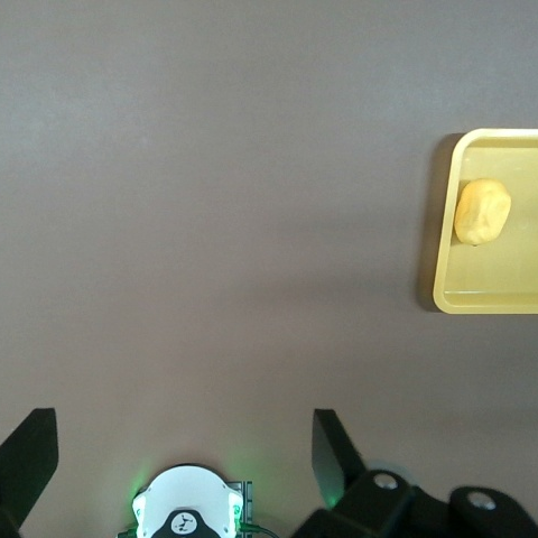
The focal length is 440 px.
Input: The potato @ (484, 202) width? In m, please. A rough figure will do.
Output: 0.06 m
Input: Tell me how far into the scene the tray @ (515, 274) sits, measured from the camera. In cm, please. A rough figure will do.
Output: 65 cm
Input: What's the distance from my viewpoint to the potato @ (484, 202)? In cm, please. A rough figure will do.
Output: 58 cm
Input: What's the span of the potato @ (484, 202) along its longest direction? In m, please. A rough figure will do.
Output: 0.09 m
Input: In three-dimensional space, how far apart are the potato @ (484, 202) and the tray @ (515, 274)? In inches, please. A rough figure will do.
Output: 6 in
